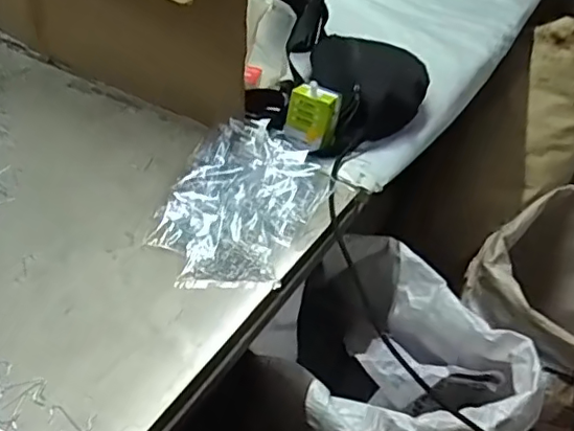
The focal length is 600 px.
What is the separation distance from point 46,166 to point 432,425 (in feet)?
1.607

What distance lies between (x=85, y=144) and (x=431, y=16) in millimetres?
899

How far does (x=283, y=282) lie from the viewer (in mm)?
573

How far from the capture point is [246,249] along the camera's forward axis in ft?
1.937

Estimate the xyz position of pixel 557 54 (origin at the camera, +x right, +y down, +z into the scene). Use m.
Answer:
(0.674, -0.402, 1.558)

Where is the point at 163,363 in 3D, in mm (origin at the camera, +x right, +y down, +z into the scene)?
(-101, 121, 486)

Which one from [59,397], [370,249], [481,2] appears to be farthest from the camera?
[481,2]

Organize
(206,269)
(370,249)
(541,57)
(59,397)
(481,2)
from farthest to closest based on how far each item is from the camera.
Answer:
(541,57)
(481,2)
(370,249)
(206,269)
(59,397)

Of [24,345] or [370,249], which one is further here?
[370,249]

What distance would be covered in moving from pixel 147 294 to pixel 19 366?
0.124 metres

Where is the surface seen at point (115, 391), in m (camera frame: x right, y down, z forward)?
(-0.133, 0.136, 0.456)

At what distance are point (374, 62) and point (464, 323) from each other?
1.390 feet

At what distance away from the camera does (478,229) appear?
156.5 cm

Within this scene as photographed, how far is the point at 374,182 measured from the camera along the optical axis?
28.20 inches

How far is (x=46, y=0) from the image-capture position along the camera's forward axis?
82.5 centimetres

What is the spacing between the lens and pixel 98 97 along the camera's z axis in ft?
2.621

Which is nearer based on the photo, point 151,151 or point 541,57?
point 151,151

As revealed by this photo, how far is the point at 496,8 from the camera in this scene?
140.0 centimetres

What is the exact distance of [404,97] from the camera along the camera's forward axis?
0.826 meters

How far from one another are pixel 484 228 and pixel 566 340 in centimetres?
72.9

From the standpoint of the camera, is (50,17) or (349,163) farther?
(50,17)

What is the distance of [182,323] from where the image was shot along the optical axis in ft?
1.695

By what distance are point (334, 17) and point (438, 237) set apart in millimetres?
661
